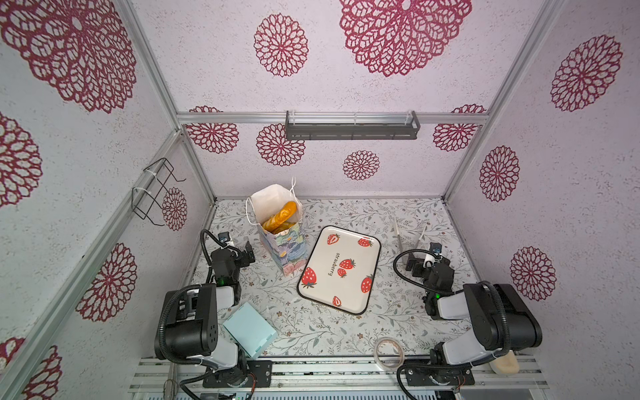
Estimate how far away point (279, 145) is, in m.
1.064
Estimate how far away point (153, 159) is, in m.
0.842
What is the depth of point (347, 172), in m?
1.184
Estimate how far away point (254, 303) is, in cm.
90.7
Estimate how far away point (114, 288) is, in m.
0.686
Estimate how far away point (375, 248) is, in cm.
105.2
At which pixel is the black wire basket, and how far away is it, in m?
(149, 207), 0.761 m
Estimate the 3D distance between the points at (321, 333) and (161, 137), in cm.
88.9
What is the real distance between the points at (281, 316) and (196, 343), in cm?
45.2
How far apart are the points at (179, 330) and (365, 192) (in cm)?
102.4
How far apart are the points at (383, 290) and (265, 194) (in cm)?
56.8
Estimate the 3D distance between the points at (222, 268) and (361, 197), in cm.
78.9
